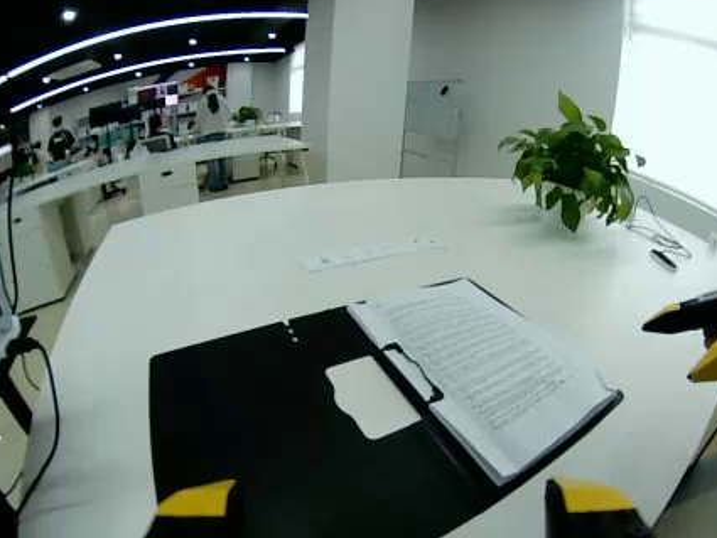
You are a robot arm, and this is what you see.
pixel (471, 78) depth	9 ft
d(pixel (586, 385), pixel (252, 506))	1 ft
pixel (586, 385) depth value	1 ft
camera depth of pixel (447, 69)	10 ft
camera-to-pixel (517, 71) distance	8 ft
